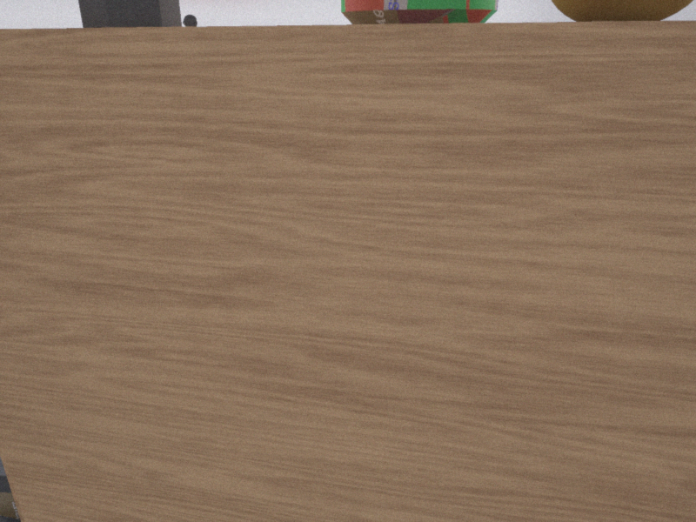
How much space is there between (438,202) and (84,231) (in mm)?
162

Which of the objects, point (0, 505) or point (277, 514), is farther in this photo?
point (0, 505)

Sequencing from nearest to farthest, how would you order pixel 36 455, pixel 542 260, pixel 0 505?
pixel 542 260
pixel 36 455
pixel 0 505

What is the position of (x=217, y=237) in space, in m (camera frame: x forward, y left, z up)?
(0.241, 0.057, 0.010)

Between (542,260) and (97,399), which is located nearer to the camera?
(542,260)

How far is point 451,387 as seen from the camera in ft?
0.800

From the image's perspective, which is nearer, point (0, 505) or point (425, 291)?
point (425, 291)

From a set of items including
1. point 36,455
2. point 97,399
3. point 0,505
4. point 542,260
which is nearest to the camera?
point 542,260

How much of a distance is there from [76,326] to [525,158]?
8.91 inches

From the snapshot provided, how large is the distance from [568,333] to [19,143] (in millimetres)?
248

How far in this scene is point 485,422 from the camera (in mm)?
247

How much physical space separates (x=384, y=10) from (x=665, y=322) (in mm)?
169

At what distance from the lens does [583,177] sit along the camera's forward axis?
19.9 cm

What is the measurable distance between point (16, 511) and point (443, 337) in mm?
785

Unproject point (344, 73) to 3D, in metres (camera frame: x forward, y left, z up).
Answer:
(0.204, 0.001, 0.069)

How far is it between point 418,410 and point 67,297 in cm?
17.8

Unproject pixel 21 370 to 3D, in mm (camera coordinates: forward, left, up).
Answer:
(299, 176, -59)

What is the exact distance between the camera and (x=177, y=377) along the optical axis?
277 millimetres

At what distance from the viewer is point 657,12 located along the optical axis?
0.291 meters

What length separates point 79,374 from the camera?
291 millimetres

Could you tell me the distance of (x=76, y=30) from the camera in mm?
220

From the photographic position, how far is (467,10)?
237 millimetres

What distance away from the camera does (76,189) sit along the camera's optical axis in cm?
24.8
